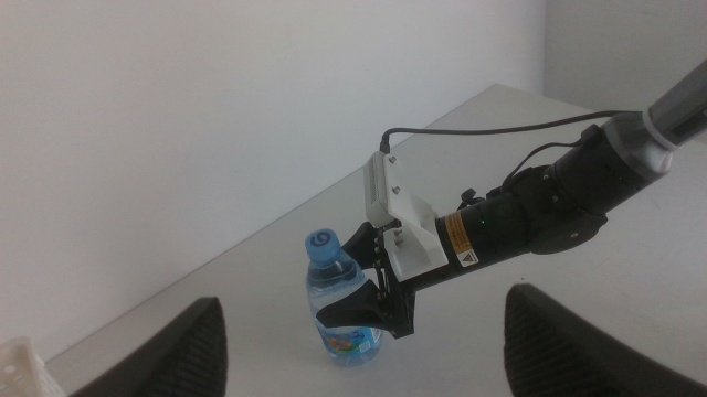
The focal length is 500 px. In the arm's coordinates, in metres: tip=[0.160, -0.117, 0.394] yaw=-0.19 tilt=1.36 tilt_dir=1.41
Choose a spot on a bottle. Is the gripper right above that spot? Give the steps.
Bottle: at (330, 280)
Going straight down, the gripper lands: below the picture
Error right in the picture ≈ -0.068 m
Error up in the picture ≈ 0.257 m
Picture right, in the arm's axes = (cos(yaw), sin(yaw)) = (cos(-0.19), sin(-0.19)) = (0.982, -0.189)
Picture up, in the arm's axes = (-sin(yaw), cos(yaw)) = (0.189, 0.982)
Move = error right × picture right + error up × picture up = -0.068 × (0.982, -0.189) + 0.257 × (0.189, 0.982) = (-0.018, 0.265) m
Goal = tip + move = (0.160, -0.117) + (-0.018, 0.265) = (0.142, 0.148) m
Length of the move = √((-0.018)² + 0.265²) = 0.266 m
Lined up (within 0.02 m)? 0.266 ≥ 0.02, so no
